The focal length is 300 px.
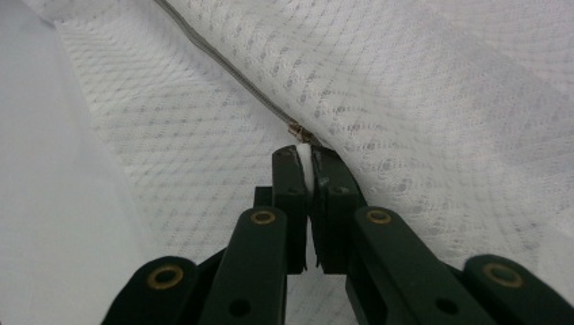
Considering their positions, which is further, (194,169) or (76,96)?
(76,96)

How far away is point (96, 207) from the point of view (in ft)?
0.48

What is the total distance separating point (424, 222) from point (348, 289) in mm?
31

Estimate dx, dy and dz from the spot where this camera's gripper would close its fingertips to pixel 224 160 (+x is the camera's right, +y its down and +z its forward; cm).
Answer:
(-3.6, -0.7, 1.8)

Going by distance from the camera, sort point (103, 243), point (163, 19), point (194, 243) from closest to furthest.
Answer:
1. point (194, 243)
2. point (103, 243)
3. point (163, 19)

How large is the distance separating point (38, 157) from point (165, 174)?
83 mm

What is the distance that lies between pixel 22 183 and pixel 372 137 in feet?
0.62

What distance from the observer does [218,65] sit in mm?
146

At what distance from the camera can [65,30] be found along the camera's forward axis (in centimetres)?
19.0

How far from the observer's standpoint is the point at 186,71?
0.16 meters

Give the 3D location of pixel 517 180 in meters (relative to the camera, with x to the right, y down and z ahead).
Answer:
(0.089, 0.007, 0.112)

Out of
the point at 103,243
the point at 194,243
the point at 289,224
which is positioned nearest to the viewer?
the point at 289,224

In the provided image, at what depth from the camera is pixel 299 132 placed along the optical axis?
0.10m

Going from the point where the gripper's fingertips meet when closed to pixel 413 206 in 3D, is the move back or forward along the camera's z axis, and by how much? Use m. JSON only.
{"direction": "back", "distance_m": 0.024}

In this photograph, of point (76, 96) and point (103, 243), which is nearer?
point (103, 243)

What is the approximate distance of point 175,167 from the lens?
0.14 metres

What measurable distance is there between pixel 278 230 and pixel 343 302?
0.04m

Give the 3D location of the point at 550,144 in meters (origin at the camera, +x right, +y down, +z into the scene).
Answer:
(0.100, -0.007, 0.111)

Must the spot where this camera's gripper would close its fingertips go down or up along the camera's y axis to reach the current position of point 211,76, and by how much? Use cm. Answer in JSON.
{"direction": "up", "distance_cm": 5.0}

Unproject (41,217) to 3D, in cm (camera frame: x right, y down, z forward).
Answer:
(-12.8, 2.9, 15.2)

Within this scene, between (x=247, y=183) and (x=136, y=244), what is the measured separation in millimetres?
62

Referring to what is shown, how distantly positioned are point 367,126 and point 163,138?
0.348ft

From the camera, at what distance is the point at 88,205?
147mm

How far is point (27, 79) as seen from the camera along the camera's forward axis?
18.5 cm

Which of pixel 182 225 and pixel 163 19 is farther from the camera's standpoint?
pixel 163 19

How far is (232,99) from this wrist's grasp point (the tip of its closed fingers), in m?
0.06

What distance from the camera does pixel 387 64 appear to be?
137 mm
